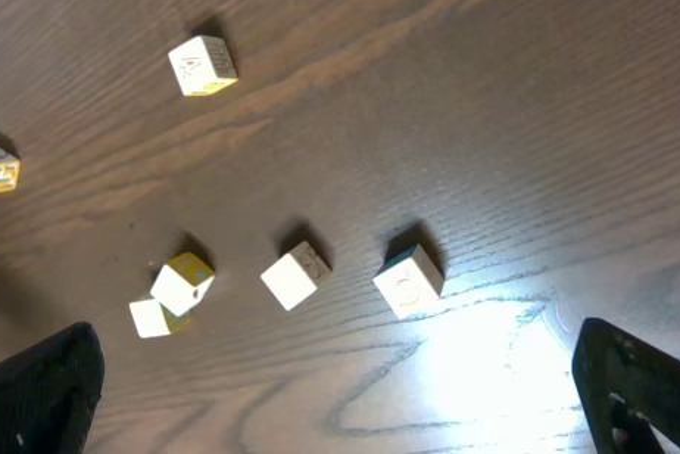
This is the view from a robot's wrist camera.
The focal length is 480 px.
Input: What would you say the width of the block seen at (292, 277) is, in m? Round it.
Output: 0.04m.
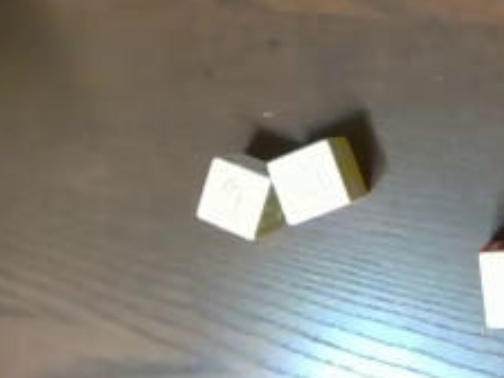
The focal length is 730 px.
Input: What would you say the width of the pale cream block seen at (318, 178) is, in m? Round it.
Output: 0.04m.
